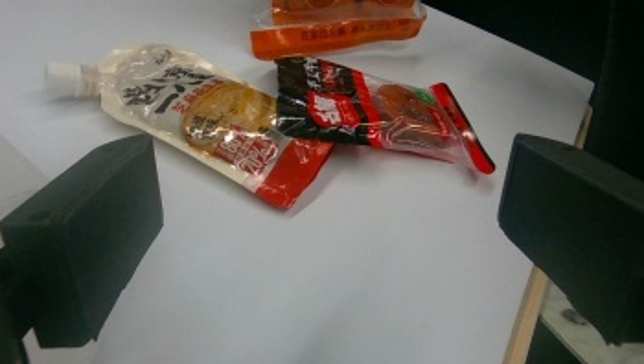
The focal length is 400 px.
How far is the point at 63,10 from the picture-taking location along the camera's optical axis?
0.307 m

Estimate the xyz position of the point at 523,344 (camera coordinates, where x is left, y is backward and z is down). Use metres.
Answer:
(-0.095, -0.194, 0.077)

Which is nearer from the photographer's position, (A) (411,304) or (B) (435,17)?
(A) (411,304)

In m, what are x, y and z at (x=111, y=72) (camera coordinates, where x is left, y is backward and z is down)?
(0.135, -0.246, -0.070)

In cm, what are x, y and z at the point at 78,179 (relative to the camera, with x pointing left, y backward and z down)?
(4.5, -7.2, 0.0)

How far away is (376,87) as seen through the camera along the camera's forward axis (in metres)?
0.296

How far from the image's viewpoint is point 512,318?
0.670 feet

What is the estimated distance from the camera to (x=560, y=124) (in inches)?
15.24

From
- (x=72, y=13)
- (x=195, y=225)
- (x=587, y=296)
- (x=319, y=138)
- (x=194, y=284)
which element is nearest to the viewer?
(x=587, y=296)

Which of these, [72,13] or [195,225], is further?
[72,13]

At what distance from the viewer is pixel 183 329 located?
0.514 ft

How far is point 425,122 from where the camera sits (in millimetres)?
278

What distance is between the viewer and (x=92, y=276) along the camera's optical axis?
2.62 inches

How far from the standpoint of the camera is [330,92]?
27.9cm

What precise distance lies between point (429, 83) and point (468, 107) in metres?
0.043

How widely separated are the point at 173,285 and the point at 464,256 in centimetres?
15.4

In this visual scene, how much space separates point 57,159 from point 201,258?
0.096m

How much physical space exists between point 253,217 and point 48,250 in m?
0.148

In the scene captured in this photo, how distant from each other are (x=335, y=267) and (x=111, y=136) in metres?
0.145

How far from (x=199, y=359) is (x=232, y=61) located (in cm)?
23.6

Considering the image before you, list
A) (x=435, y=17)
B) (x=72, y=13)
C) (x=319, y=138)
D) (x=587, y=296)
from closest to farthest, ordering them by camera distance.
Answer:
(x=587, y=296), (x=319, y=138), (x=72, y=13), (x=435, y=17)

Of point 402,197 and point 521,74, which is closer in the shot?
point 402,197

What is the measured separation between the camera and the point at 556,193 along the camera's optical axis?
81 millimetres
